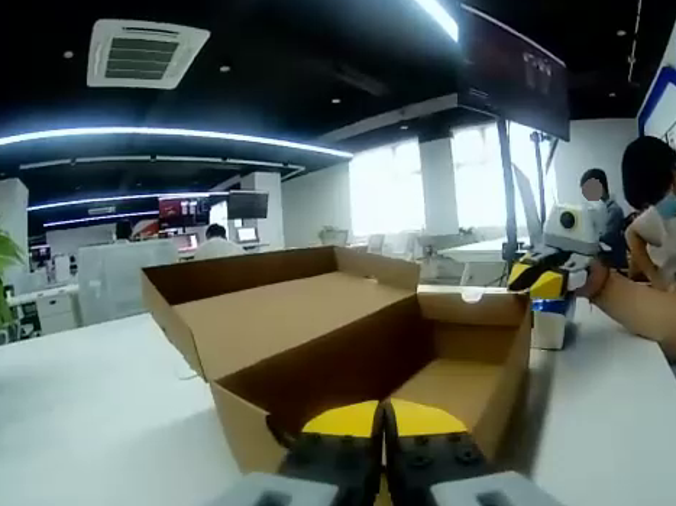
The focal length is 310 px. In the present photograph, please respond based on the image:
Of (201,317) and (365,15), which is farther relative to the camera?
(365,15)

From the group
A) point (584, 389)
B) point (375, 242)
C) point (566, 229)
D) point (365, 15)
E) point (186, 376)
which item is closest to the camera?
point (584, 389)

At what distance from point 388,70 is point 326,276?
3.374 m

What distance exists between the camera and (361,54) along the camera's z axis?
8.646 feet

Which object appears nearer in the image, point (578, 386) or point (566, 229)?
point (578, 386)

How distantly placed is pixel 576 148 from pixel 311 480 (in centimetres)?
489.0

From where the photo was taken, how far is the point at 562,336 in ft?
1.047

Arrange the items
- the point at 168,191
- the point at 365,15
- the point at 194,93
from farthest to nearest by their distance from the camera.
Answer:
the point at 168,191 > the point at 194,93 > the point at 365,15

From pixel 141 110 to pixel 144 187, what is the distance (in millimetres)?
2922

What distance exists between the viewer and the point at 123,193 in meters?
4.932

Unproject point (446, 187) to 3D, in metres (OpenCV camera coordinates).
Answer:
(1.677, -1.051, 4.492)

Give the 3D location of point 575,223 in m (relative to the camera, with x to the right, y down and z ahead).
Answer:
(0.297, -0.043, 0.299)

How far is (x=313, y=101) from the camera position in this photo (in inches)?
143.36

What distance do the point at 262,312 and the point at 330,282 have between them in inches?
5.41

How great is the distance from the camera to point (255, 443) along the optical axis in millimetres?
135

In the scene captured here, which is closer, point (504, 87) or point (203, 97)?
point (504, 87)

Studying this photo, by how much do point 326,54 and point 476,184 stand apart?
289.0 centimetres

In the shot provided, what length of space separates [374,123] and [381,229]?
5.893 feet

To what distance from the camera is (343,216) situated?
560.5 centimetres

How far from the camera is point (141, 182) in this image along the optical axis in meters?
5.088

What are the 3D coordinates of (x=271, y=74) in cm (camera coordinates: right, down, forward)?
(-76.2, -189.2, 279.8)

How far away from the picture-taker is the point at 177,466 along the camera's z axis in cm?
19.2

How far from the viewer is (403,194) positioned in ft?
16.244
